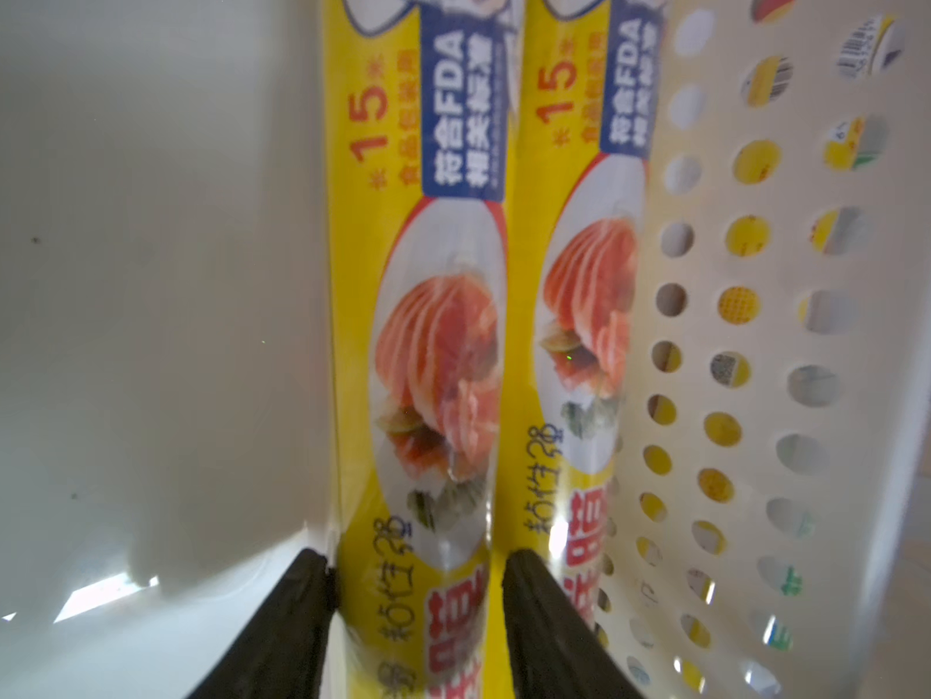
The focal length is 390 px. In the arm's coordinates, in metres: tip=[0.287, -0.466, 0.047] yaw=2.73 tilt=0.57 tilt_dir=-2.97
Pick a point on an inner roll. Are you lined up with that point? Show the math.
Inner roll: at (429, 339)
Spot straight below the gripper: (420, 568)
Gap right in the image: about -0.010 m (as if seen from straight overhead; perspective puts the point's pixel right of the landing spot)
Gap up in the image: about 0.057 m
Image right, in the arm's axes = (cos(yaw), sin(yaw)) = (cos(2.73), sin(2.73)) = (-0.916, 0.400)
Image up, in the arm's axes = (-sin(yaw), cos(yaw)) = (-0.400, -0.916)
Move = gap right * image right + gap up * image up = -0.010 * (-0.916, 0.400) + 0.057 * (-0.400, -0.916) = (-0.014, -0.056) m
Goal = tip + move = (0.287, -0.466) + (-0.014, -0.056) = (0.273, -0.522) m
Length of the move = sqrt((-0.014)^2 + (-0.056)^2) = 0.058 m
Lined up (within 0.02 m)? 0.058 >= 0.02, so no
